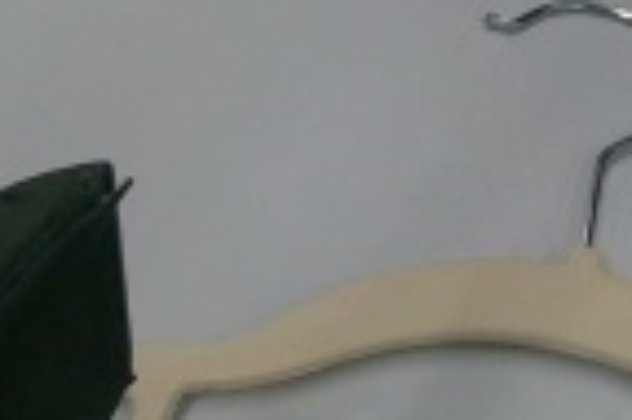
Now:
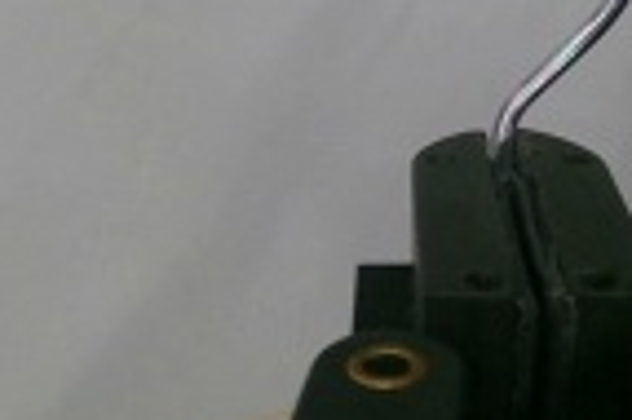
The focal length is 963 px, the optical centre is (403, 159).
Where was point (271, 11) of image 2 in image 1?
[345, 44]
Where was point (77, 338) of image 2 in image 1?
[171, 288]
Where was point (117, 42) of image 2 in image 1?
[212, 56]
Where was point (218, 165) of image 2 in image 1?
[297, 162]
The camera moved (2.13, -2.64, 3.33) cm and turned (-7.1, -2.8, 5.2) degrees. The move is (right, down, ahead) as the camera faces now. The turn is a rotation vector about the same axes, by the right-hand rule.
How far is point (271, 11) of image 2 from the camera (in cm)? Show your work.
In image 1: (345, 44)
Lens distortion: small
With the camera's turn undone = (345, 44) rotated by (7.1, 2.8, -5.2) degrees = (375, -75)
Parallax in x = 375 - 271 = 104 px
Pixels from centre = 375 - 403 = -28 px
Depth = (focal length · move right - pixels from centre · move ahead) / parallax = (963 · 2.13 - (-28) · 3.33) / 104 = (2051.19 - (-93.24)) / 104 = 2144.43 / 104 = 20.6 cm
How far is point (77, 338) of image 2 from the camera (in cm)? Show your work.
In image 1: (171, 288)
Lens distortion: small
With the camera's turn undone = (171, 288) rotated by (7.1, 2.8, -5.2) degrees = (229, 185)
Parallax in y = 185 - 338 = -153 px
Pixels from centre = 185 - 159 = 26 px
Depth = (focal length · move down - pixels from centre · move ahead) / parallax = (963 · (-2.64) - 26 · 3.33) / (-153) = (-2542.32 - 86.58) / (-153) = -2628.9 / (-153) = 17.2 cm
